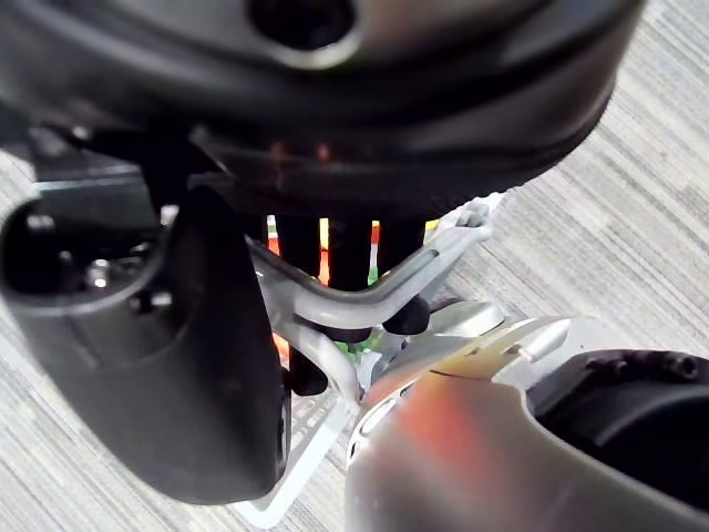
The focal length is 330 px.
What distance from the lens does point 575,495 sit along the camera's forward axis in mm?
65

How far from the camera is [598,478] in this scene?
0.07 metres

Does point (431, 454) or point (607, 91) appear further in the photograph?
point (431, 454)

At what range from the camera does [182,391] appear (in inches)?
1.96

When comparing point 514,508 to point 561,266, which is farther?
point 561,266

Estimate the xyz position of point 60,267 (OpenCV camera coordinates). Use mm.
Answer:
(-40, 0, 45)

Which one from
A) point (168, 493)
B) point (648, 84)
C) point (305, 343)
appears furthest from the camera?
point (648, 84)

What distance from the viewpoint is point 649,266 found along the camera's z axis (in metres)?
0.60

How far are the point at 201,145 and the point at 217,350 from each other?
0.100 feet

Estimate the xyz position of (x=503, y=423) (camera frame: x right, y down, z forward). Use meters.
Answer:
(0.028, 0.030, 0.065)

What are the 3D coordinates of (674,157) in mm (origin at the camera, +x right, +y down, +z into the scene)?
(566, -203, 596)

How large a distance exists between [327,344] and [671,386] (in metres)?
0.10

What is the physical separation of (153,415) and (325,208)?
0.150ft

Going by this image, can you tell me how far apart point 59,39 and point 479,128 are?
0.05 metres

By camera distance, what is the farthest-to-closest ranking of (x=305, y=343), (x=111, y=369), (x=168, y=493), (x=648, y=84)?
1. (x=648, y=84)
2. (x=305, y=343)
3. (x=168, y=493)
4. (x=111, y=369)

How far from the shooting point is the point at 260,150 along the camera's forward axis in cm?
4.8

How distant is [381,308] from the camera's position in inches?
3.82

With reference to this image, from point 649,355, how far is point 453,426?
0.06m

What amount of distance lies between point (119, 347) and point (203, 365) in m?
0.01

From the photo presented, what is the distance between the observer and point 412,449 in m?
0.07

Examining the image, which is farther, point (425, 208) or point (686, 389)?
point (686, 389)

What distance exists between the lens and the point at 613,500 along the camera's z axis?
0.06 meters

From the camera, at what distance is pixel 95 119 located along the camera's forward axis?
4.2 cm
